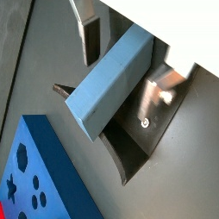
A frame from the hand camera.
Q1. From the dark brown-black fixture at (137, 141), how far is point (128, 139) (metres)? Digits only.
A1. 0.013

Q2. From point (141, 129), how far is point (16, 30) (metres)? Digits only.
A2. 0.358

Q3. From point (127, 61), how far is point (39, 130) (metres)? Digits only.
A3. 0.208

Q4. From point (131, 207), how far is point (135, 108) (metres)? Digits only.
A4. 0.105

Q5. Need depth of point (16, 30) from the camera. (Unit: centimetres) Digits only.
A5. 33.2

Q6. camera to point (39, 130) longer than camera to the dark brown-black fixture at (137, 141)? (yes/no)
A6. Yes.

